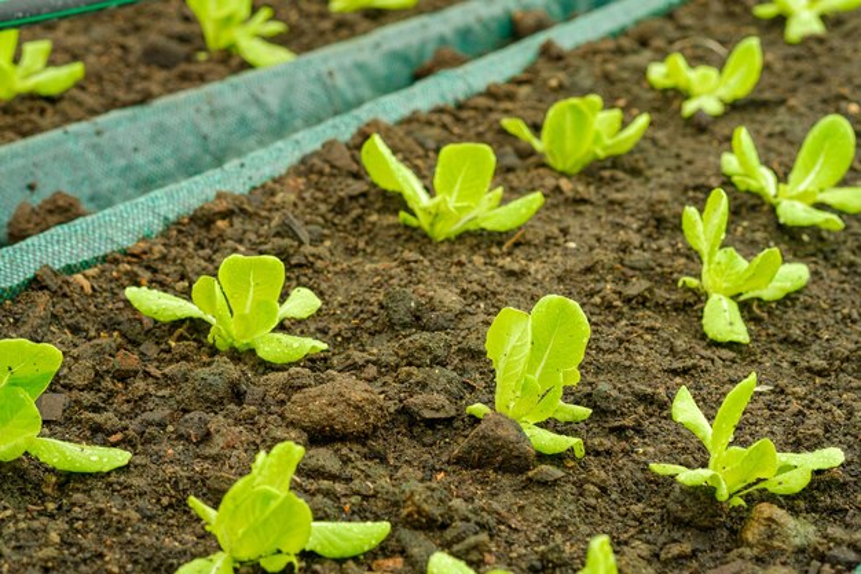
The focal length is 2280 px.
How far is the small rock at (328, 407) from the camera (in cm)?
116.5
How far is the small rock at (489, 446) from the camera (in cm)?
114.9
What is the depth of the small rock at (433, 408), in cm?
118.0
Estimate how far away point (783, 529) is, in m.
1.123
